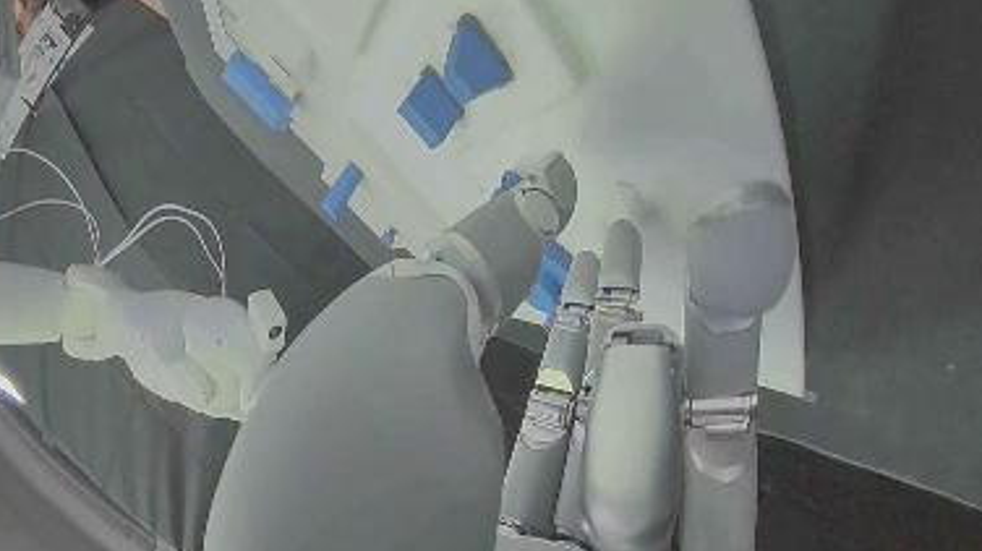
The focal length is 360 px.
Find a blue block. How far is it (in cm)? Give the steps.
Position in the image: (476, 66)
Edges: (452, 37), (486, 89)
Apparent span = √((486 - 452)² + (89 - 37)²) = 62 px
True span ≈ 1.9 cm
Distance = focal length · true span / apparent span = 360 · 1.9 / 62 = 11.0 cm
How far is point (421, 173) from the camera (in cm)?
23.1
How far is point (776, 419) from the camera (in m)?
0.181
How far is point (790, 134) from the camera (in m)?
0.070
